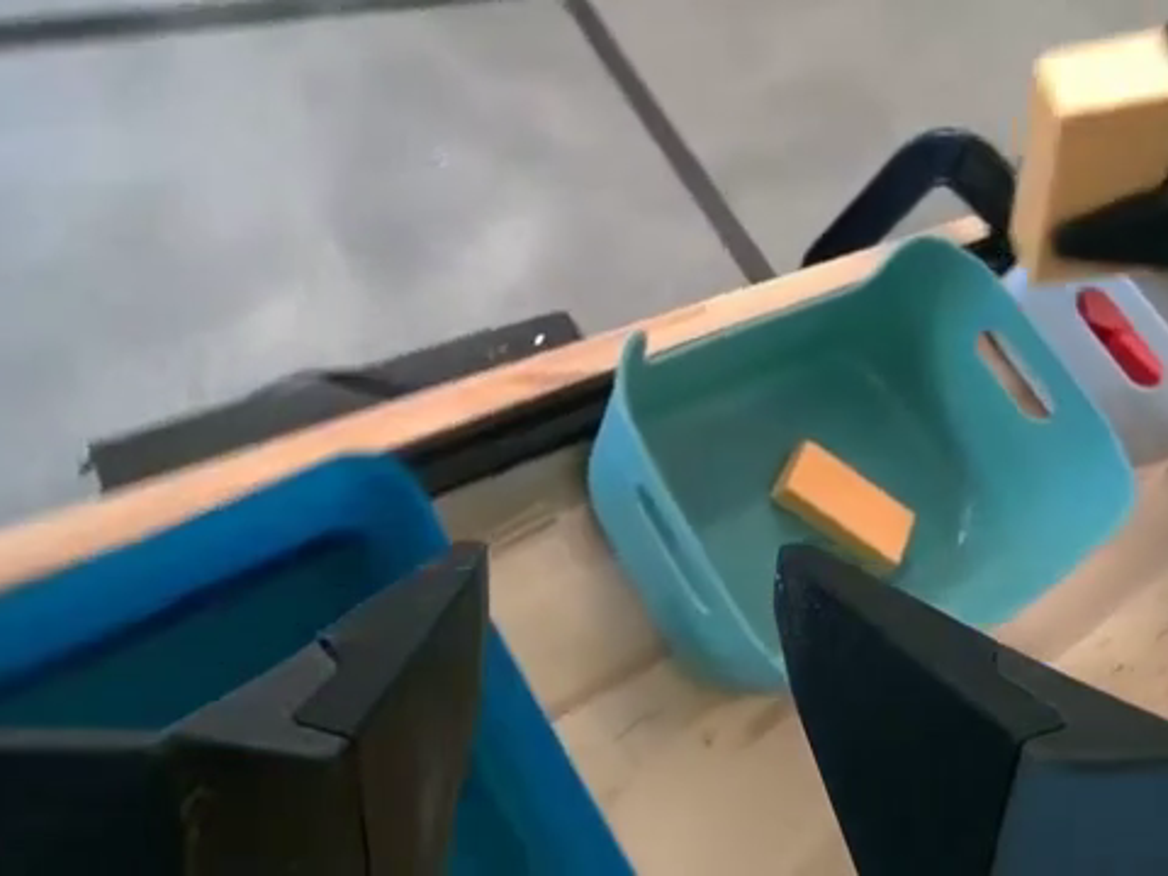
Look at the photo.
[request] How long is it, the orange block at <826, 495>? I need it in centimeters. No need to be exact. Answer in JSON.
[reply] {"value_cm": 6}
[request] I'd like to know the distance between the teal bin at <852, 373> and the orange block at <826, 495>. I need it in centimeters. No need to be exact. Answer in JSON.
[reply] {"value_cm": 8}
